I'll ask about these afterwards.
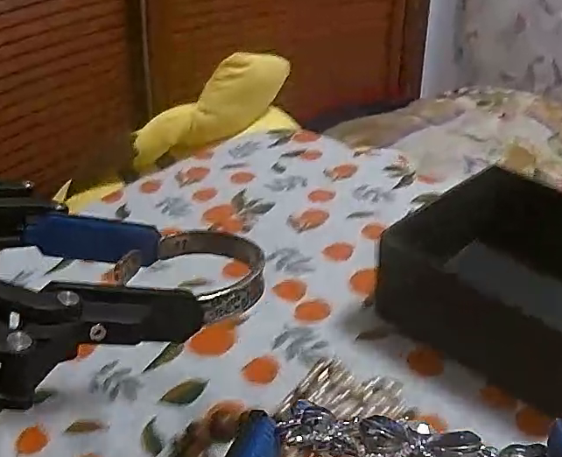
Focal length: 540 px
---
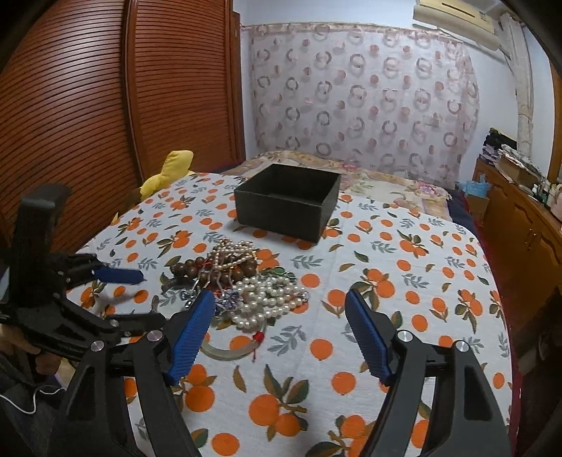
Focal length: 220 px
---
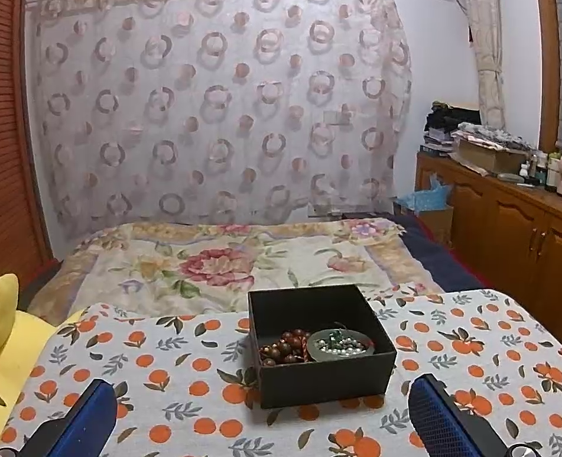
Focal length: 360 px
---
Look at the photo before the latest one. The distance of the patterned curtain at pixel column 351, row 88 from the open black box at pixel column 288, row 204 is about 1991 millimetres.
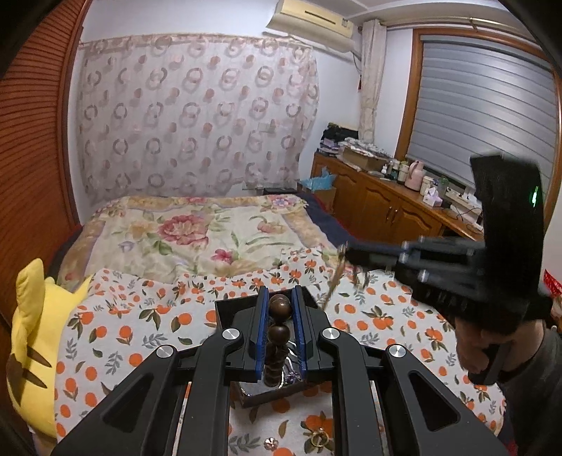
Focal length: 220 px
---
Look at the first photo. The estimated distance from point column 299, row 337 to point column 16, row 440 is 170 millimetres.
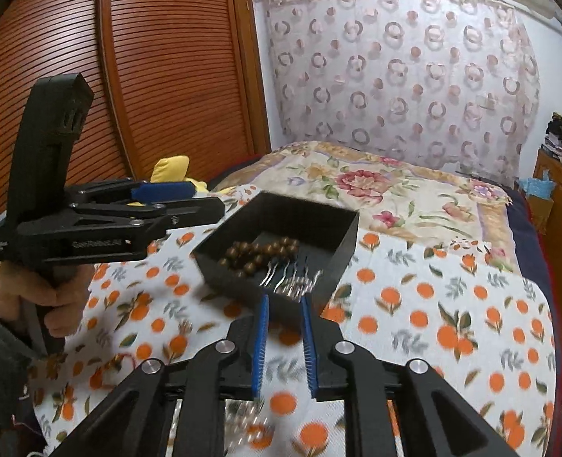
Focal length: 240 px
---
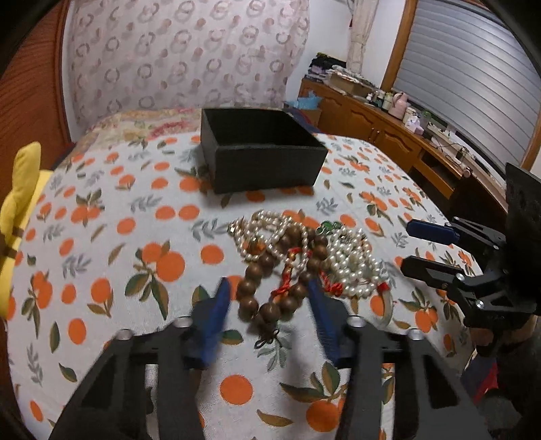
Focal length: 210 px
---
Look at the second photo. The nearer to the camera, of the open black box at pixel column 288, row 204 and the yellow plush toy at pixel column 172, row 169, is the open black box.
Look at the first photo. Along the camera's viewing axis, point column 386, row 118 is 1226 millimetres out.
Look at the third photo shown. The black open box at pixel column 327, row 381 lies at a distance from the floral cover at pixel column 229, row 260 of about 981 millimetres.
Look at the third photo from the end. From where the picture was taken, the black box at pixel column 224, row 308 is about 255 millimetres away.
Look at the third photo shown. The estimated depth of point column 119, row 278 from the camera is 1072 millimetres.
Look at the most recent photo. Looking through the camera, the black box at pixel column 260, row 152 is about 192 millimetres away.
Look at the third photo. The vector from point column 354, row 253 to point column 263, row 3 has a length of 1585 millimetres.
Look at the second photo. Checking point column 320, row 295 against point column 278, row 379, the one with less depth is point column 278, row 379.
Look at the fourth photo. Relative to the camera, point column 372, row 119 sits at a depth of 1775 millimetres.
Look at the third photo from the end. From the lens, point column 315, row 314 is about 95 millimetres away.
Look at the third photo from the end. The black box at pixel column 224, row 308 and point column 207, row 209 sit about 1028 millimetres from each other.
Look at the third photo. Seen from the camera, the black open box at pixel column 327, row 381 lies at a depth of 307 millimetres.
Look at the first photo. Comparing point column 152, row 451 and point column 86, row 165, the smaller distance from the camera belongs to point column 152, row 451.
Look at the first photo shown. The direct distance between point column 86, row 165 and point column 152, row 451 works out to 475 millimetres.
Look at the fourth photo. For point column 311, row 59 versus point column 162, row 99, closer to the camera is point column 162, row 99.
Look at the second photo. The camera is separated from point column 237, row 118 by 1336 millimetres.
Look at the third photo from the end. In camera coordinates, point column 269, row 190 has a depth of 2124 millimetres.
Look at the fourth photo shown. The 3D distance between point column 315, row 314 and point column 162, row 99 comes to 2004 millimetres.
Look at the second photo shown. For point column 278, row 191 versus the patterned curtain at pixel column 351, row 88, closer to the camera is point column 278, row 191.
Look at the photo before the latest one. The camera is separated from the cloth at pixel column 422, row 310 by 200 millimetres.
